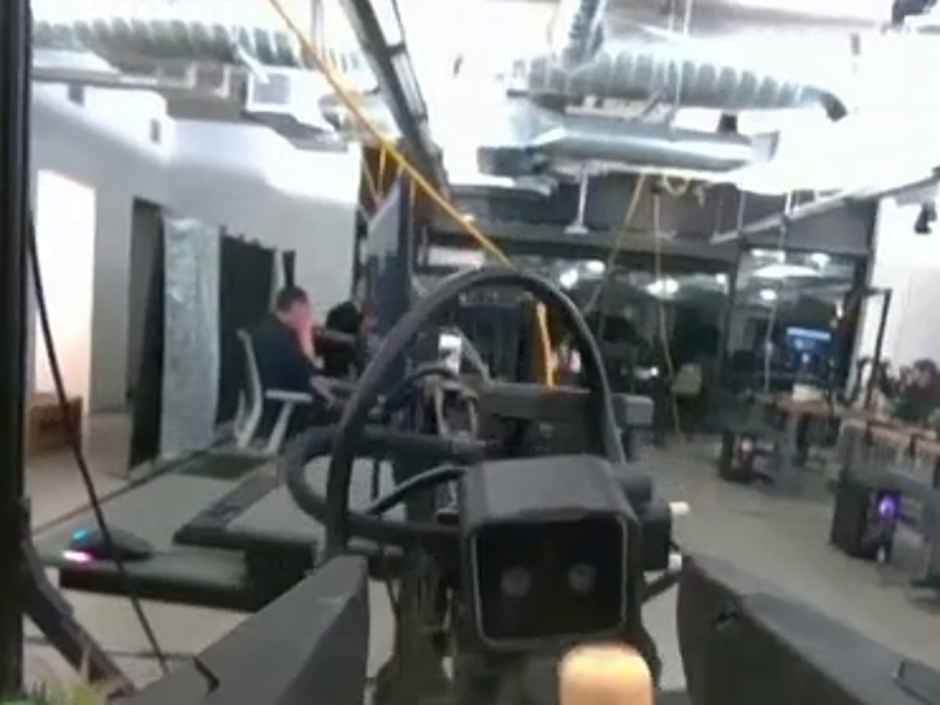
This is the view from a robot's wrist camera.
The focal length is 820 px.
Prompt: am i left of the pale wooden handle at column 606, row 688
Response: yes

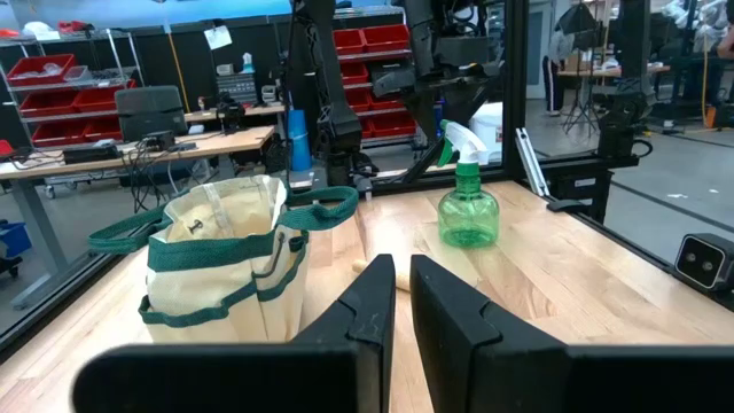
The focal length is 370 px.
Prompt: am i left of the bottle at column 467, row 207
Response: yes

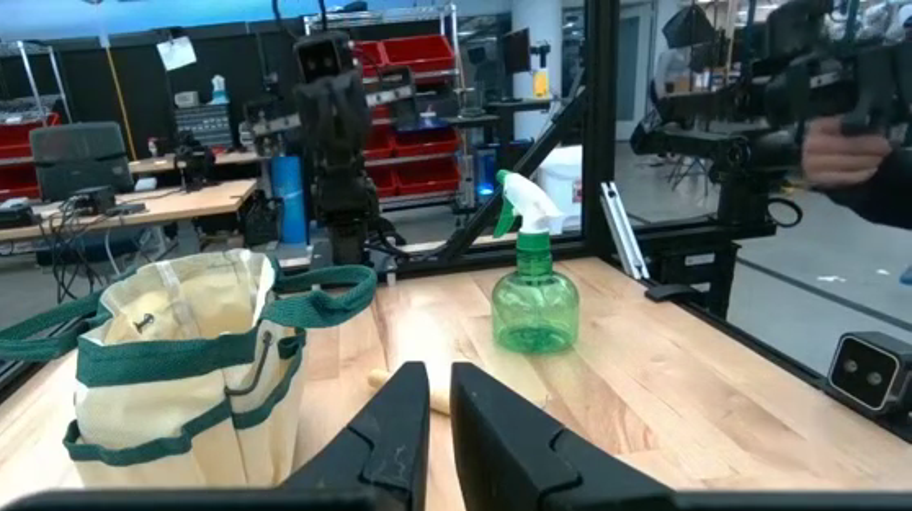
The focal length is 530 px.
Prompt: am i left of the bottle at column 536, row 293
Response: yes

